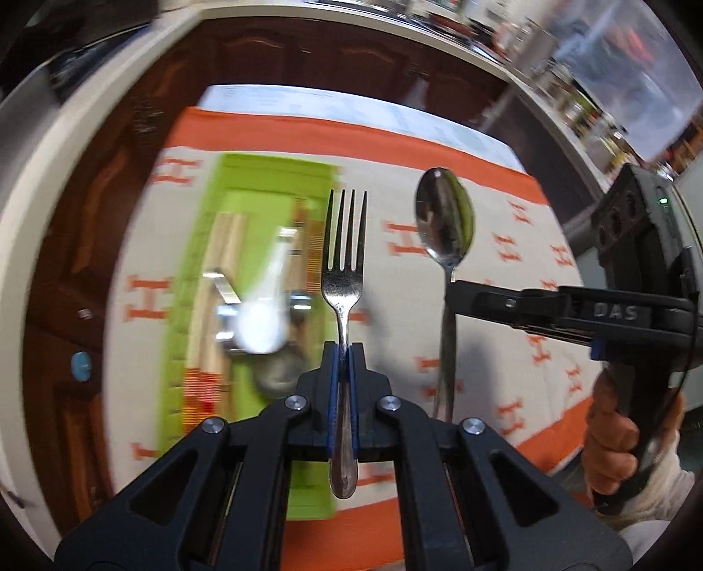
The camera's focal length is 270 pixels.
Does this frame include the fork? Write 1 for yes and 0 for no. 1
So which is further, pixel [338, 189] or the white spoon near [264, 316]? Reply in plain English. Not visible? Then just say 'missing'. Comparing the white spoon near [264, 316] and pixel [338, 189], the more distant object is pixel [338, 189].
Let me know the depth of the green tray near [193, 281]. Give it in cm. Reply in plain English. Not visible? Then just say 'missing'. As far as I can tell, the green tray near [193, 281] is 19.3 centimetres from the camera.
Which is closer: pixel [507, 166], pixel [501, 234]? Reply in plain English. Of pixel [507, 166] and pixel [501, 234], the shallower in depth is pixel [501, 234].
